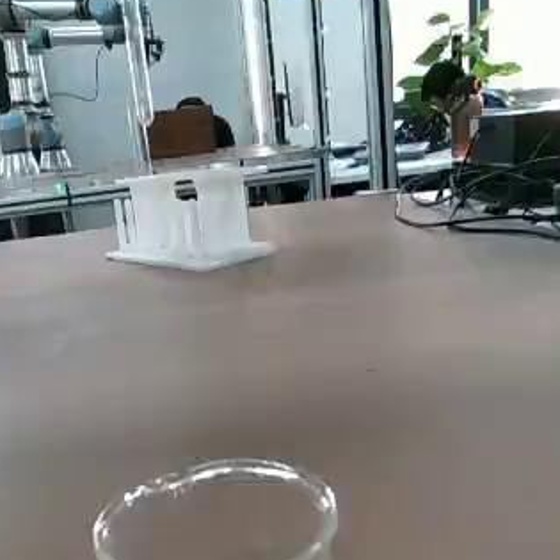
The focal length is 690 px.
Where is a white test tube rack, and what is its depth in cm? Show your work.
Location: (200, 233)
Endpoints: (181, 173), (193, 268)
Size in pixels = sqrt((193 - 181)**2 + (268 - 173)**2) = 96 px
Actual size ~ 10.4 cm
Depth = focal length * actual size / size in pixels = 690 * 10.4 / 96 = 74.8 cm
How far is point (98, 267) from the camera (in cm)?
88.4
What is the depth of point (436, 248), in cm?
73.4
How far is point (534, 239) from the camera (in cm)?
72.7
